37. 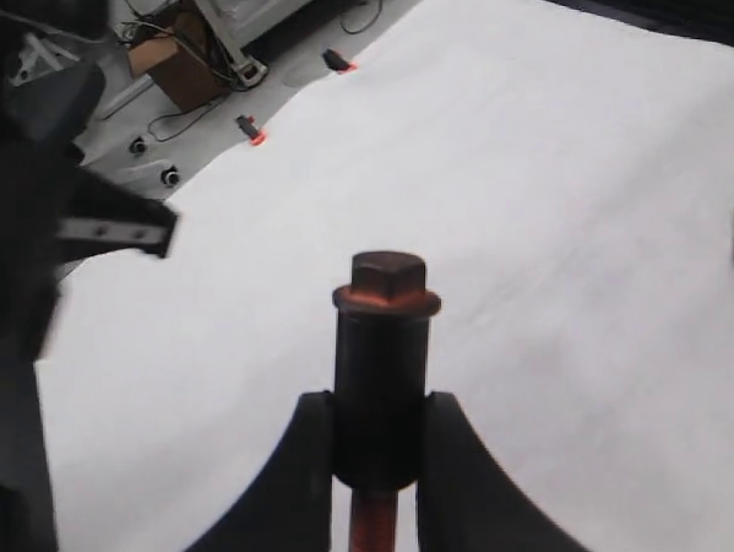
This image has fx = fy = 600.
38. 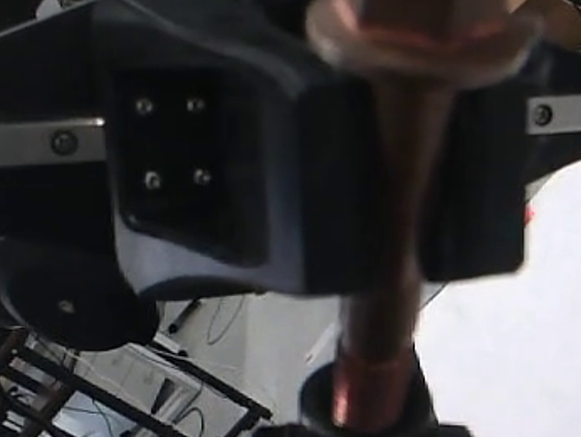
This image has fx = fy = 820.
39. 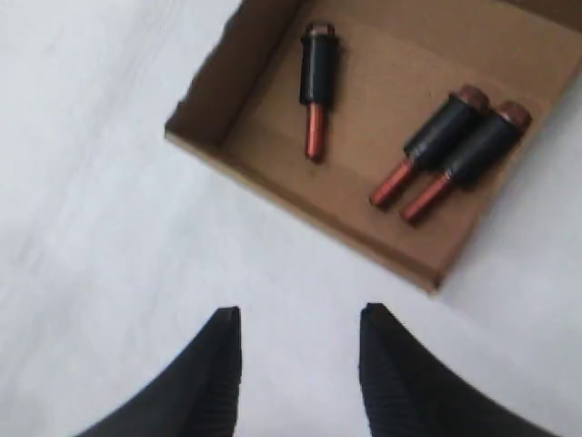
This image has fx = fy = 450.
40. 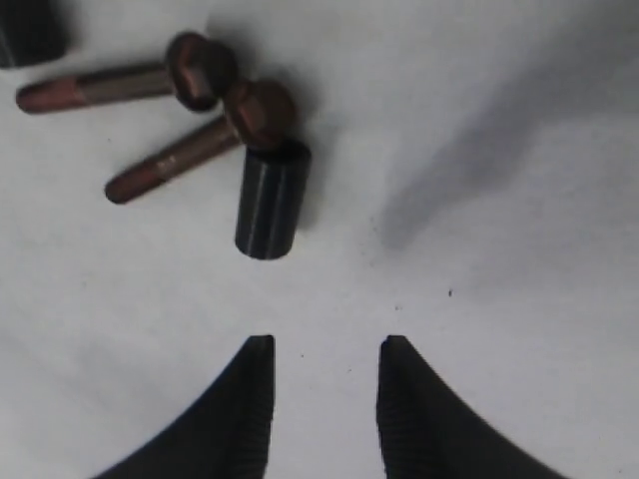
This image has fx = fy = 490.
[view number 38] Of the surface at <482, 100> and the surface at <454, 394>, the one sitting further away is the surface at <454, 394>.
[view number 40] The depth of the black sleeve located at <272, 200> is 13.0 cm.
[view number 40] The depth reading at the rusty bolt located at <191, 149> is 13.5 cm.
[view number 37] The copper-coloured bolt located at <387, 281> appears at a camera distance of 10.5 cm.
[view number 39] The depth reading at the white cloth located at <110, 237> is 29.2 cm.
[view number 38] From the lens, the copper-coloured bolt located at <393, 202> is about 8.1 cm away.
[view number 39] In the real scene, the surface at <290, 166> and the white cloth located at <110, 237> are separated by 12.7 cm, point to point.
